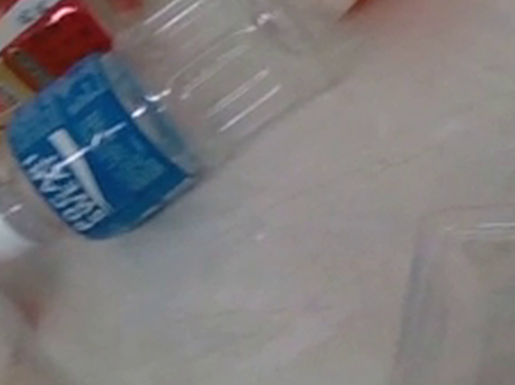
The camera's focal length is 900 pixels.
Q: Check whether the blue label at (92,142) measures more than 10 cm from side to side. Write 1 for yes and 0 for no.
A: 0
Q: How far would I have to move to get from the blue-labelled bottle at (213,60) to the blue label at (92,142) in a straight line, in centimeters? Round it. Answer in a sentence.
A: The blue-labelled bottle at (213,60) and the blue label at (92,142) sit about 5 cm from each other.
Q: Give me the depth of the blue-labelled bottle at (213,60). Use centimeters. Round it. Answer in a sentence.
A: The blue-labelled bottle at (213,60) sits 33 cm from the camera.
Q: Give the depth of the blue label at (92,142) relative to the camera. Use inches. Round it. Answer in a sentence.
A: The blue label at (92,142) sits 13 in from the camera.
